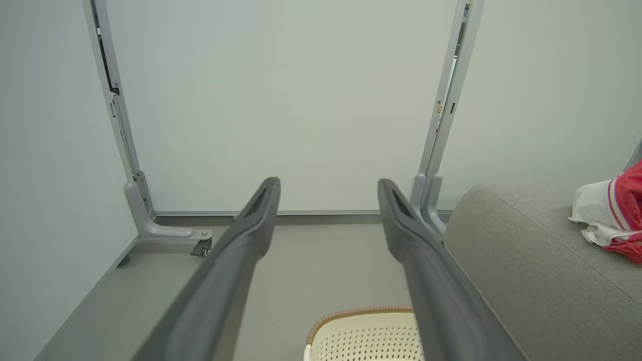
### How far into the scene is point (489, 63), counting from the camera?
[A] 76.9 centimetres [B] 52.6 centimetres
[A] 76.9 centimetres

### Which has the larger distance to the camera, point (56, 201) or point (490, 236)?
[A] point (56, 201) [B] point (490, 236)
[B] point (490, 236)

### I'd like the distance from the camera to point (415, 122).
[A] 42.7 centimetres [B] 82.4 centimetres
[B] 82.4 centimetres

### From this vantage point, how far off is point (462, 256)?
[A] 43.2 centimetres [B] 64.2 centimetres [C] 95.6 centimetres
[B] 64.2 centimetres

